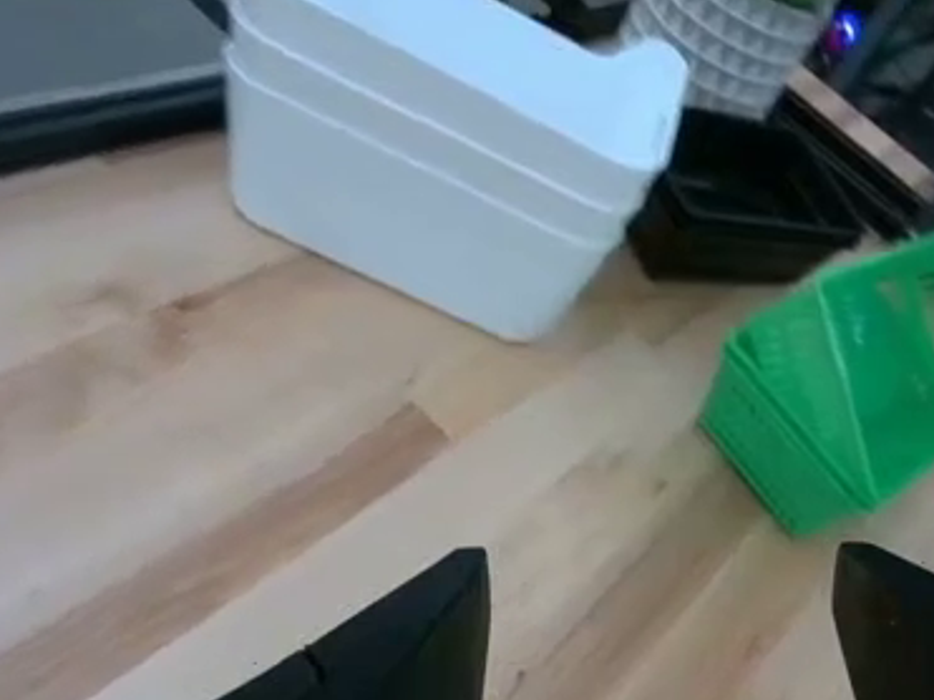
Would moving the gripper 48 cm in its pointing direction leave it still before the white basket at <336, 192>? no
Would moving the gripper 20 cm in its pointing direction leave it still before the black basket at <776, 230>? yes
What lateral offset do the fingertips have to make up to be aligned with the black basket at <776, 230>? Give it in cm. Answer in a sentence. The side offset from the fingertips to the black basket at <776, 230> works out to 10.6 cm to the right.
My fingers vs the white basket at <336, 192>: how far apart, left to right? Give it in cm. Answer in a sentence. The TCP must translate sideways to align with the white basket at <336, 192>, by 13.0 cm to the left.
